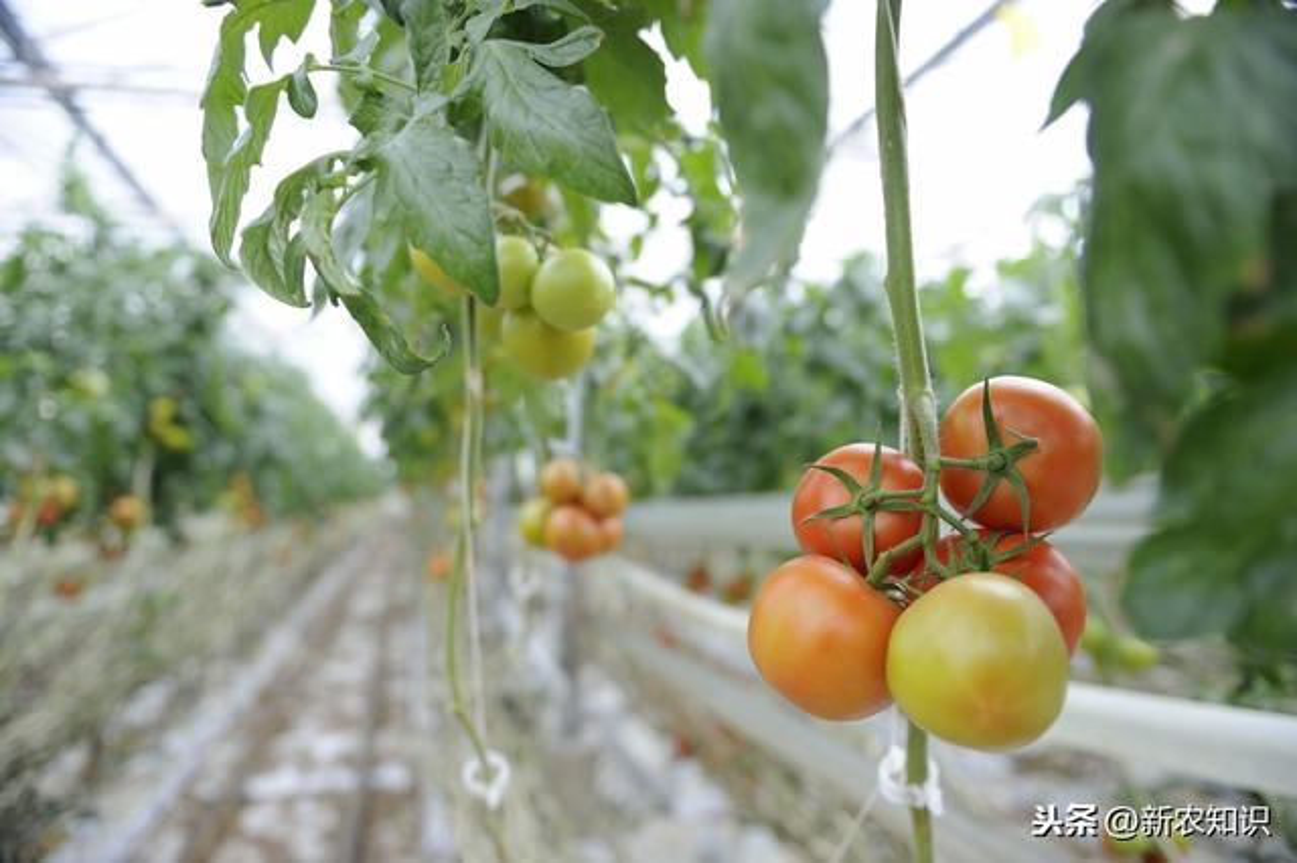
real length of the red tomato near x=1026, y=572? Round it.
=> 3 inches
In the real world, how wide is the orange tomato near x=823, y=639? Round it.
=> 3 inches
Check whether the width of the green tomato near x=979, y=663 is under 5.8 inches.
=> yes
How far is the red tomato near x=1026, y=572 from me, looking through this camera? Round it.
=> 16 inches
